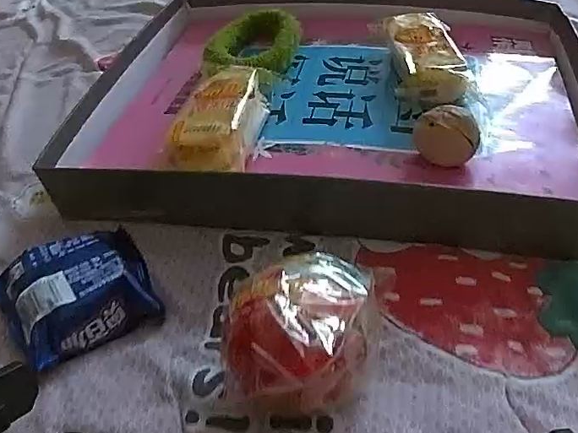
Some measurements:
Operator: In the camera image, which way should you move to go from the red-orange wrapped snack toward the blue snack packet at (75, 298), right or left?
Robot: left
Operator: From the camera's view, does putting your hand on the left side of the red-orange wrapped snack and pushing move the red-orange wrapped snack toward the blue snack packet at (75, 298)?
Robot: no
